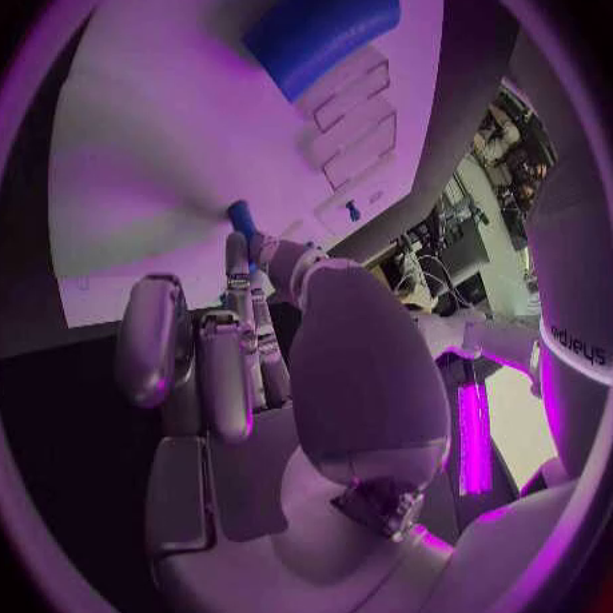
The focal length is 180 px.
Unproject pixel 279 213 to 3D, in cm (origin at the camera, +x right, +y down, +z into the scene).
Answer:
(-2.6, -7.6, 17.0)

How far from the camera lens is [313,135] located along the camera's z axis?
106 mm

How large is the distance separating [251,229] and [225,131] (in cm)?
5.4

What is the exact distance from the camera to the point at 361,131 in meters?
0.10

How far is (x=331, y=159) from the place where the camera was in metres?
0.11

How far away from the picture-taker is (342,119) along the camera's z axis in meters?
0.09

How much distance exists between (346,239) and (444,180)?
0.28m

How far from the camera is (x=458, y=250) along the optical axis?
1.18 metres

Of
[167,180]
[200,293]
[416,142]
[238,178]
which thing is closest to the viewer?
[167,180]

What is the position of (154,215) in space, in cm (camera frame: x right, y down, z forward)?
(-10.3, -4.9, 8.9)

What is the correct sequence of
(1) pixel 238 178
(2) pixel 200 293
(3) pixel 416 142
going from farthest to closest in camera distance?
(2) pixel 200 293 → (3) pixel 416 142 → (1) pixel 238 178

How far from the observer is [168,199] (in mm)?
88

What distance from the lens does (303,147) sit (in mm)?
114

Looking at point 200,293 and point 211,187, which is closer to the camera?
point 211,187

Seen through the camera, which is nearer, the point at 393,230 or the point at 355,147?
the point at 355,147

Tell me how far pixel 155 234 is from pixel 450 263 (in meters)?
1.79

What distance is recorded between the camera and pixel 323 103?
0.258 ft

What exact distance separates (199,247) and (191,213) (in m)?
0.04

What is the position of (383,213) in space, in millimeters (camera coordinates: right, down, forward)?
(156, -149, 323)

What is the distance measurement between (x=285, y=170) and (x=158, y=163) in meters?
0.09

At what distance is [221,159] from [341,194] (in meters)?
0.14

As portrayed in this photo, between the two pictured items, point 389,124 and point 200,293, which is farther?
point 200,293

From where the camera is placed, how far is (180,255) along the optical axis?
0.14 m
